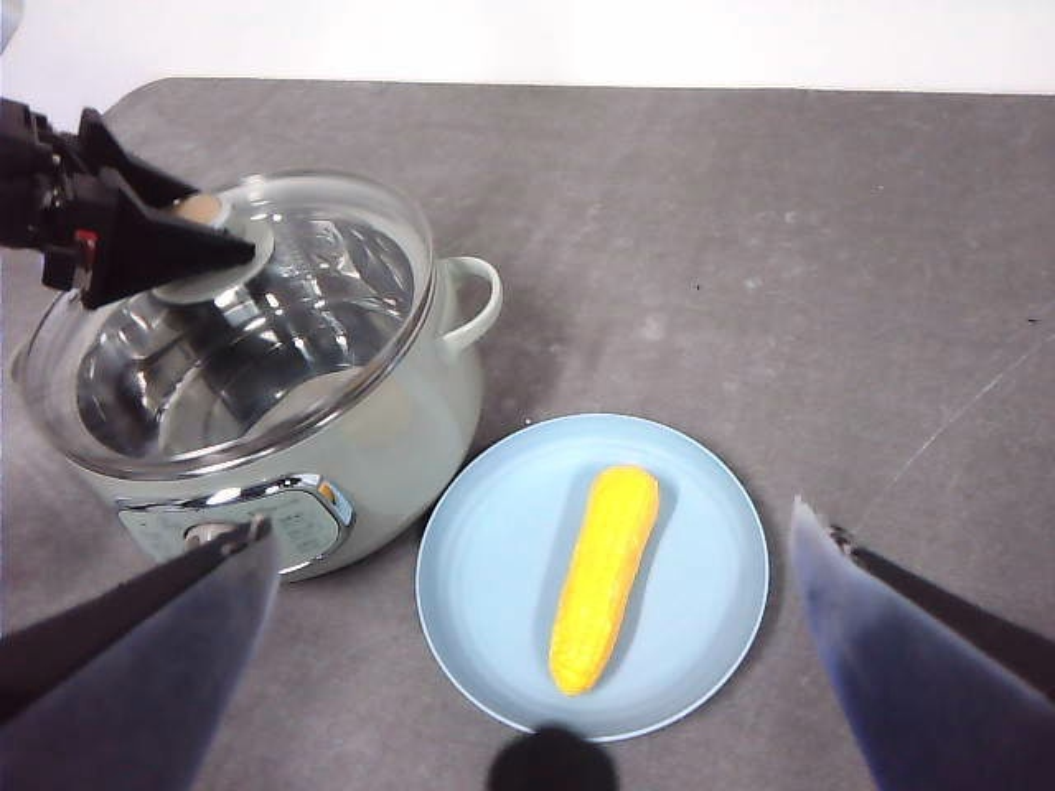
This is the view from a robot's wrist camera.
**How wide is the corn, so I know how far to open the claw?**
3.7 centimeters.

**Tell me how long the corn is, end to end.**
13.1 centimeters.

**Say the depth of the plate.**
43.1 centimeters.

